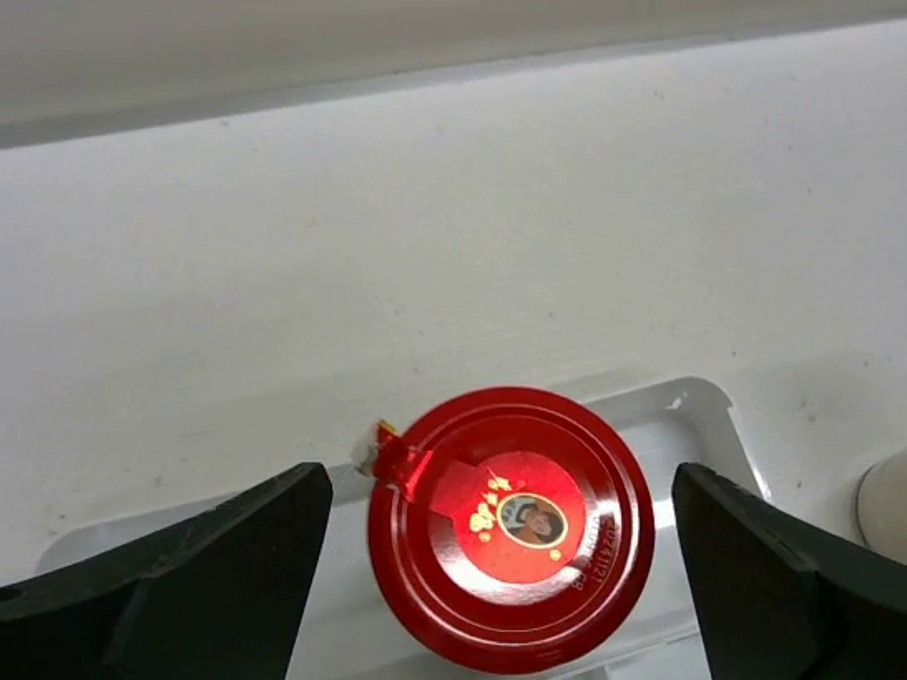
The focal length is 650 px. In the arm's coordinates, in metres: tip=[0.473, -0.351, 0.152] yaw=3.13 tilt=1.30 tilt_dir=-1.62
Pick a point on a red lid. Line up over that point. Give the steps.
Red lid: pixel (512, 527)
Spot straight below the gripper: (498, 478)
Error right in the picture: about 0.003 m
Error up in the picture: about -0.012 m
Picture right, in the arm's axes = (cos(yaw), sin(yaw)) = (cos(3.13), sin(3.13)) = (-1.000, 0.012)
Picture up, in the arm's axes = (-sin(yaw), cos(yaw)) = (-0.012, -1.000)
Move = error right * picture right + error up * picture up = 0.003 * (-1.000, 0.012) + (-0.012) * (-0.012, -1.000) = (-0.003, 0.012) m
New position = tip + move = (0.473, -0.351) + (-0.003, 0.012) = (0.470, -0.339) m
Distance to move = sqrt((-0.003)^2 + 0.012^2) = 0.012 m
Lined up to begin with (within 0.02 m)? 0.012 < 0.02, so yes
